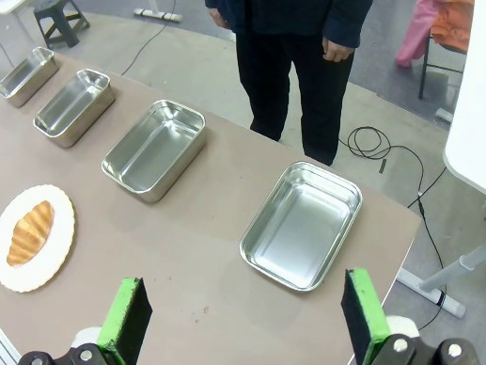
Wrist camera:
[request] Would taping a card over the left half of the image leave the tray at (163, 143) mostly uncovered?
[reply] no
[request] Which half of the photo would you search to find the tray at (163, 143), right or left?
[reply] left
